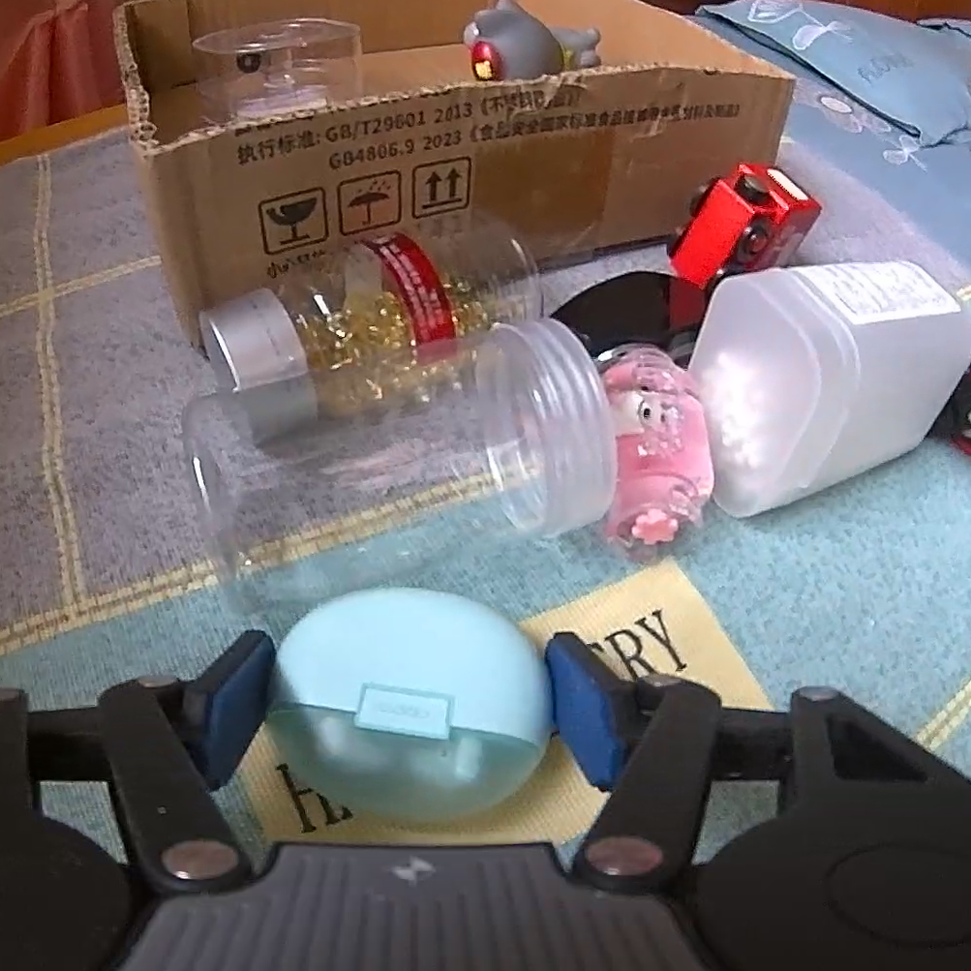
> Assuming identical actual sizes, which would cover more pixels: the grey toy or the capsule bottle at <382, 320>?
the capsule bottle
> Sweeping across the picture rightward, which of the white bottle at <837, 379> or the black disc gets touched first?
the black disc
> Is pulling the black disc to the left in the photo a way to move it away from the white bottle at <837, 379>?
yes
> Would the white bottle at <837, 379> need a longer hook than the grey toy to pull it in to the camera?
no
